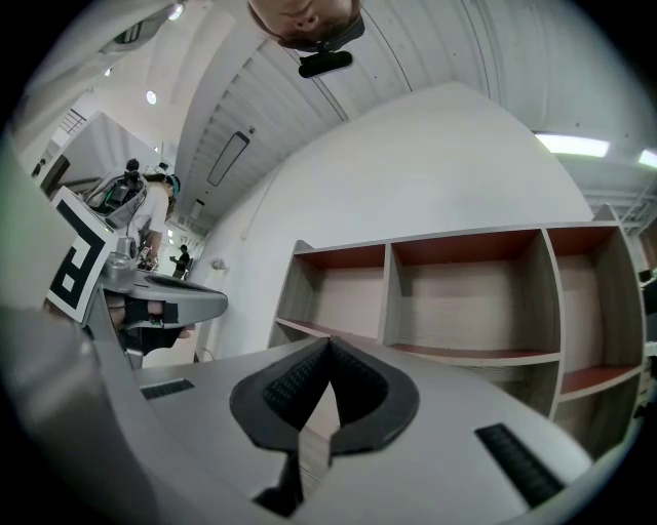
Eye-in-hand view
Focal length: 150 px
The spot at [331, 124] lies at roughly 132.0 cm from the camera.
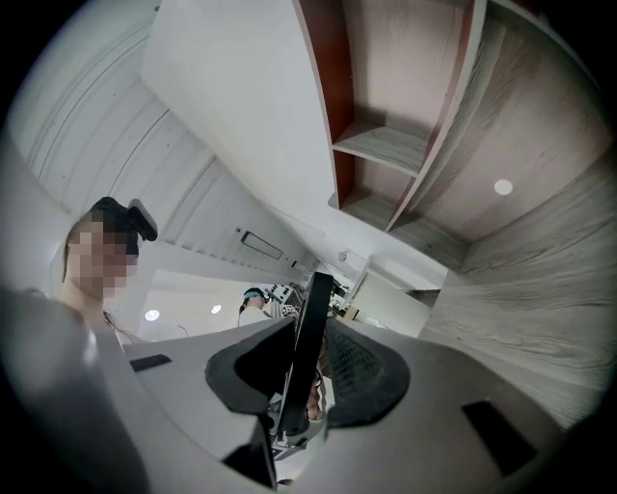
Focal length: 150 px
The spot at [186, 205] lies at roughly 134.1 cm from the camera.
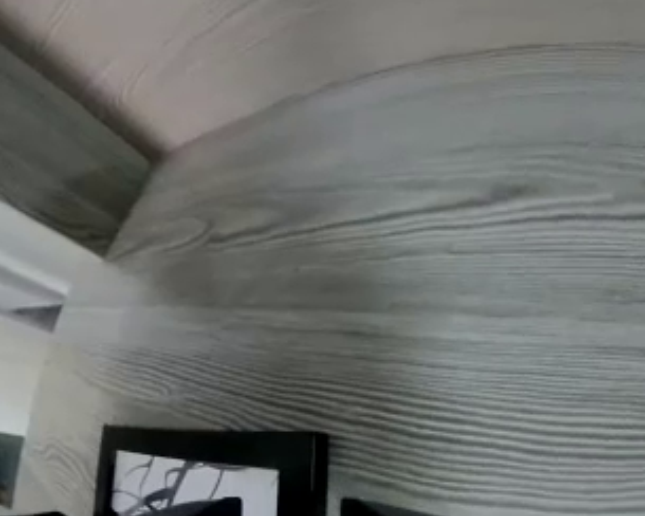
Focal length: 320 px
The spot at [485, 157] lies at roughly 15.4 cm from the camera.
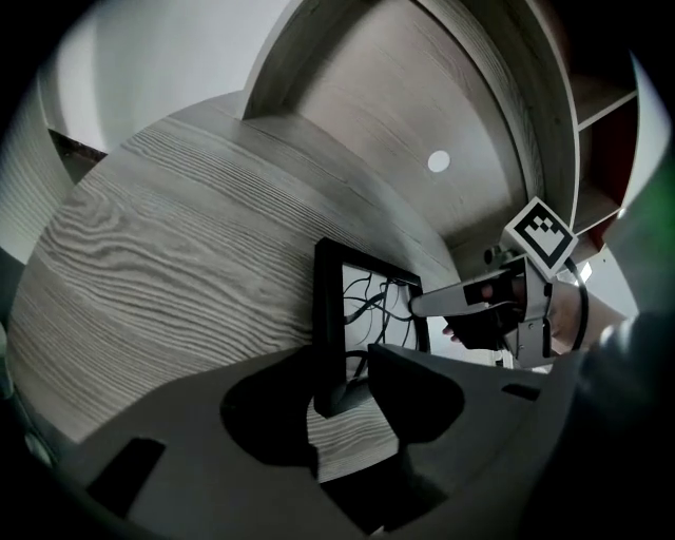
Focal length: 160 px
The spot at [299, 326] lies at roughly 10.3 cm from the camera.
